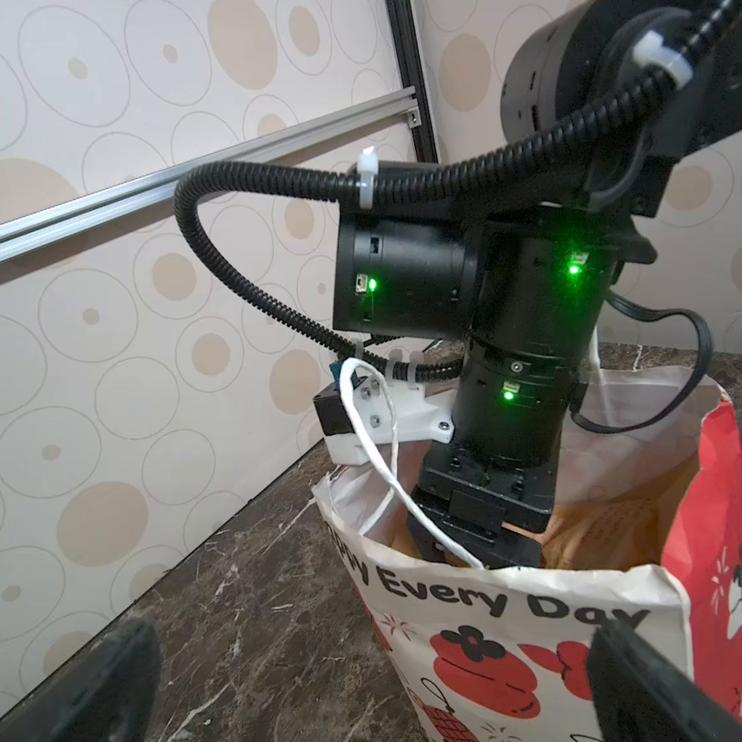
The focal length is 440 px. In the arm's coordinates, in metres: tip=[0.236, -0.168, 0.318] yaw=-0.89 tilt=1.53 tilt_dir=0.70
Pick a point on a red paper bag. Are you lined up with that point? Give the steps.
Red paper bag: at (535, 678)
Spot straight below the gripper: below the image
Offset right in the image ~ 0.038 m
Offset up in the image ~ 0.057 m
Image right, in the arm's axes = (cos(yaw), sin(yaw)) = (cos(-0.89), sin(-0.89)) = (0.629, -0.777)
Image up, in the arm's axes = (-sin(yaw), cos(yaw)) = (0.777, 0.629)
Move = offset right * image right + offset up * image up = 0.038 * (0.629, -0.777) + 0.057 * (0.777, 0.629) = (0.068, 0.006) m
Goal = tip + move = (0.236, -0.168) + (0.068, 0.006) = (0.304, -0.162) m
Distance to move = sqrt(0.068**2 + 0.006**2) = 0.068 m
Lined up (within 0.02 m)? 0.068 >= 0.02, so no
